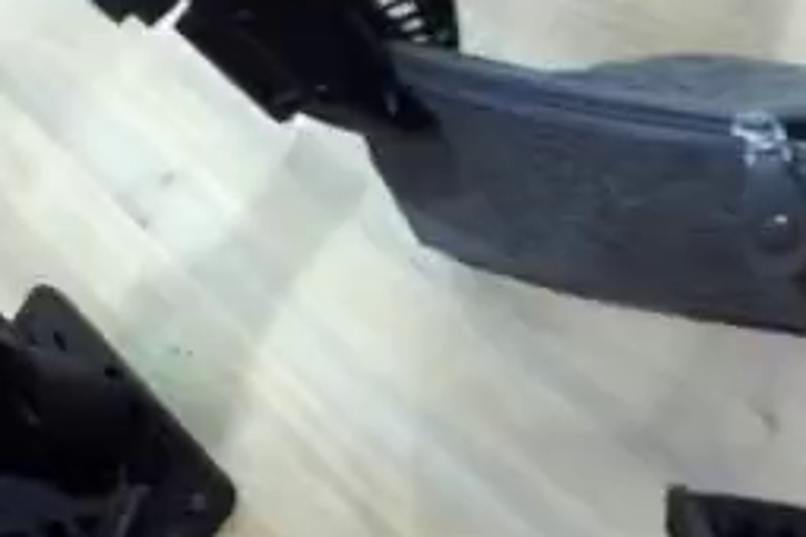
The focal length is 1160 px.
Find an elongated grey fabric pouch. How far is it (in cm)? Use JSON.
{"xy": [744, 191], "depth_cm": 34.6}
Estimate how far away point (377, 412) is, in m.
0.506
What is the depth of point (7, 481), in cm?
54.5
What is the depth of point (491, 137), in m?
0.402
